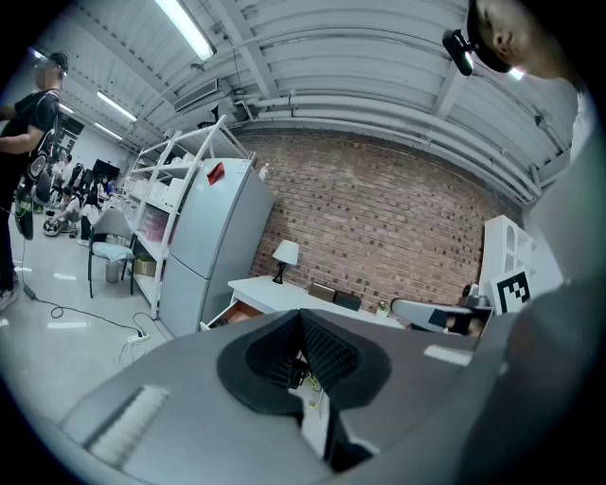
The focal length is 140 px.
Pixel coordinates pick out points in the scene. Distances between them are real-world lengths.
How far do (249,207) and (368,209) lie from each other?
1.06 meters

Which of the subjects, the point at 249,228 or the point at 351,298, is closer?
the point at 351,298

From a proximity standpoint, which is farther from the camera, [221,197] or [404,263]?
[404,263]

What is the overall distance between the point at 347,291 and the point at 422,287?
0.72 meters

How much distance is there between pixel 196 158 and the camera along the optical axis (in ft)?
3.13

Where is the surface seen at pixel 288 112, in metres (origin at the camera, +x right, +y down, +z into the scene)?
(-0.158, -1.541, 1.360)

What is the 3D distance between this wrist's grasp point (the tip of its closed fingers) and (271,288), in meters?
0.94

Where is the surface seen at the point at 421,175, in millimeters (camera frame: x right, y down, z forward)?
(1304, -711, 1199)

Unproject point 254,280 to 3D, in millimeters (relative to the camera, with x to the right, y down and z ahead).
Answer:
(-349, 294, 1005)

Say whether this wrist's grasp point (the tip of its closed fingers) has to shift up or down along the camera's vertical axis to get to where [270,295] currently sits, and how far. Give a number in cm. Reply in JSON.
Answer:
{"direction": "down", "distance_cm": 28.3}

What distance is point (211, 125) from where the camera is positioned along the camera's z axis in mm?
1116

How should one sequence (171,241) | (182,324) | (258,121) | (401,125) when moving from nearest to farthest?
(182,324) → (171,241) → (401,125) → (258,121)

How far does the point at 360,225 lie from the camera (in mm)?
1261

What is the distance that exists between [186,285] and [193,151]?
5.896 ft

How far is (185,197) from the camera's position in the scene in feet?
3.33

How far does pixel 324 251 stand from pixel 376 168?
41.23 inches

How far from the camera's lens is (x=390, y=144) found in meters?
1.33

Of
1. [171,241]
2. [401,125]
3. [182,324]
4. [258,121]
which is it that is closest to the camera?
[182,324]

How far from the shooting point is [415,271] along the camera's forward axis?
43.04 inches

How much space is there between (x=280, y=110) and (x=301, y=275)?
198.7 cm

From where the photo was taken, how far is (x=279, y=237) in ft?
4.61

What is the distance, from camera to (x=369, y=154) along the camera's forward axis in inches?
53.40

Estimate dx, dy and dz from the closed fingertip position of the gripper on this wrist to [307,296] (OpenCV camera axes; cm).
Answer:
(3.7, 38.4, 98.2)

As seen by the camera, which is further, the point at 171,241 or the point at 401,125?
the point at 401,125

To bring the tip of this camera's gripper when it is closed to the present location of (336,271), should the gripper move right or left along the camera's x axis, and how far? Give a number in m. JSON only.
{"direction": "right", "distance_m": 0.305}

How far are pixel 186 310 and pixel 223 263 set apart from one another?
465 mm

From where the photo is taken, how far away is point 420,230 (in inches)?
44.55
